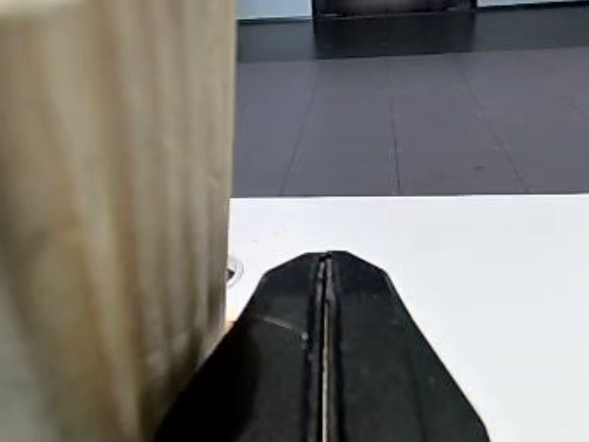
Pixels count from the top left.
Q1. Less than 4 cm from the camera: is that where the surface at (x=134, y=432) is? Return a boolean.
A1. false

Q2. Compared with the surface at (x=475, y=232), is the surface at (x=263, y=306) farther from the camera? Return a boolean.
A2. false

Q3. Camera-wise, the surface at (x=21, y=92) or the surface at (x=156, y=425), which is closer? Reply in plain English.
A3. Closer: the surface at (x=21, y=92)

Q4. Please tell me the depth of the surface at (x=360, y=269) as seen from the camera. Answer in cm. Reply in plain English.
A4. The surface at (x=360, y=269) sits about 8.8 cm away.

Q5. How far apart, point to point, are the surface at (x=360, y=269) and the surface at (x=156, y=425)? Answer in cm. Reply in plain English.
A5. Looks like 3.9 cm.

Q6. The surface at (x=384, y=299) closer than 4 cm to the lens? Return a boolean.
A6. false

